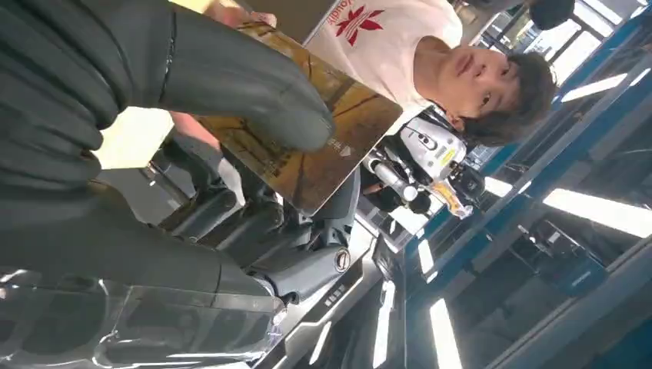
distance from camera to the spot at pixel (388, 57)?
Estimated at 79.2 centimetres.

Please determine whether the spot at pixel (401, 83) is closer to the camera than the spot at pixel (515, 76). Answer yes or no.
No.

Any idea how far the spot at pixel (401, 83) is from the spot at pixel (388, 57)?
About 6.9 centimetres.

